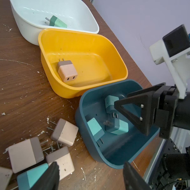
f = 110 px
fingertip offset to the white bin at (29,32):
Left 147mm / up 114mm / forward 243mm
